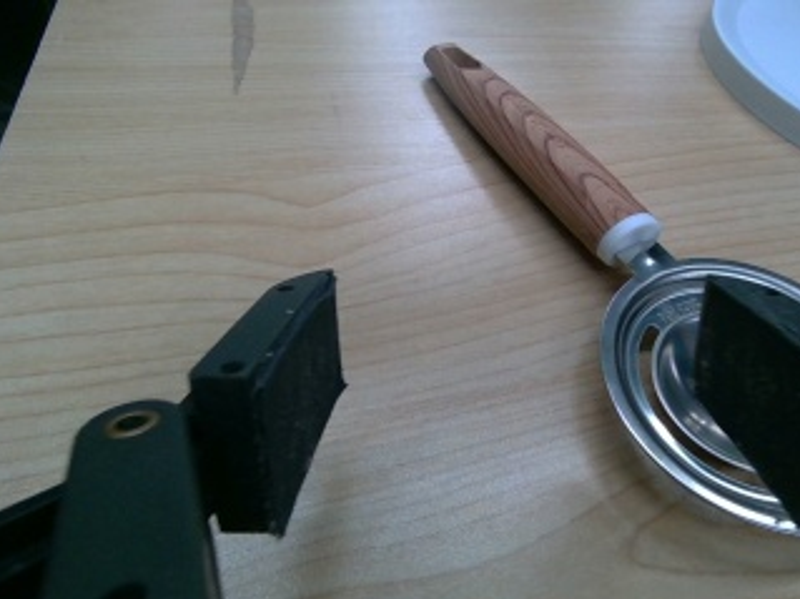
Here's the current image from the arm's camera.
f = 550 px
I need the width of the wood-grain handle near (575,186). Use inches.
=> The span of the wood-grain handle near (575,186) from edge to edge is 0.7 inches.
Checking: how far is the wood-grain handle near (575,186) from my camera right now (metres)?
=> The range from the camera to the wood-grain handle near (575,186) is 0.157 metres.
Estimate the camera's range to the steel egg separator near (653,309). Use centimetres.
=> The steel egg separator near (653,309) lies at roughly 14.1 centimetres from the camera.
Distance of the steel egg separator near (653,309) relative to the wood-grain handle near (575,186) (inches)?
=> As the crow flies, the wood-grain handle near (575,186) to the steel egg separator near (653,309) is 1.7 inches.
